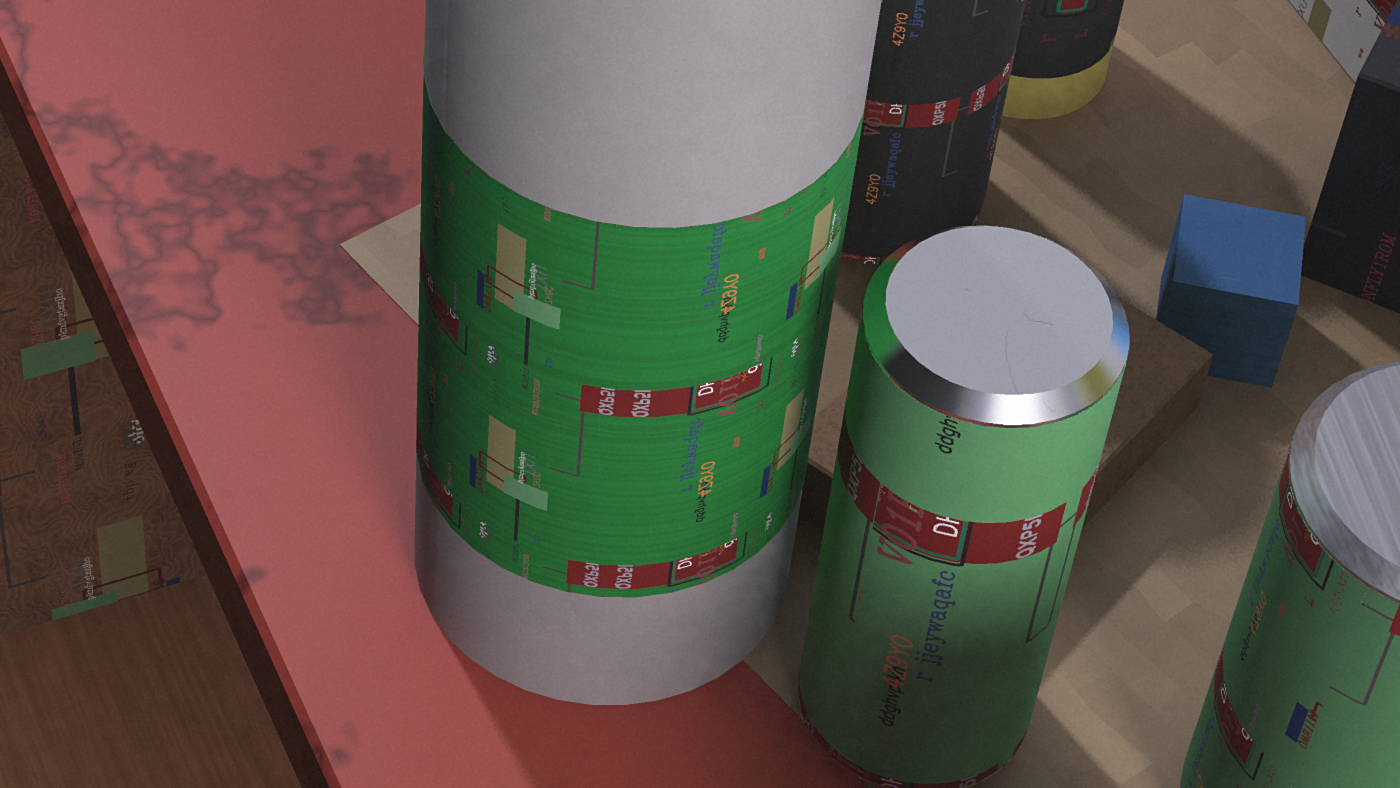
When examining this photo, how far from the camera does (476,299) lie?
0.649 meters

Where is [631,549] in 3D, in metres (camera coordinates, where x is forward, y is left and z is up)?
(0.689, 0.015, -0.033)

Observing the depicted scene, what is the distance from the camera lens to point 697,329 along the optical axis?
2.096ft

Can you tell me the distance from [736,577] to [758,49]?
163mm

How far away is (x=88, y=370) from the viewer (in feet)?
5.413

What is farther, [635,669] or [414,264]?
[414,264]

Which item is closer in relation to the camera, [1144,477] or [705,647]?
[705,647]

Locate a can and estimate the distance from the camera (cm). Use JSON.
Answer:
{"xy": [957, 502], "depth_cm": 64.1}

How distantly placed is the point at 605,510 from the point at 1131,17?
0.950ft

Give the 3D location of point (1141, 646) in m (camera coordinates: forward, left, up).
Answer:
(0.754, -0.103, -0.059)

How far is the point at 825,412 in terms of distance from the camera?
2.511ft

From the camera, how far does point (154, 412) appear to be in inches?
30.99

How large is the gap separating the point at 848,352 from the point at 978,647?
146 millimetres

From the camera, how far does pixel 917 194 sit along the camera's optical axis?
80.2cm

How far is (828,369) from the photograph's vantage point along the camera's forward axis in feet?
2.635

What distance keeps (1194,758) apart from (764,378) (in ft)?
0.440

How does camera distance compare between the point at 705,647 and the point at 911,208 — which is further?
the point at 911,208

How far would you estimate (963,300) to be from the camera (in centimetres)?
63.7
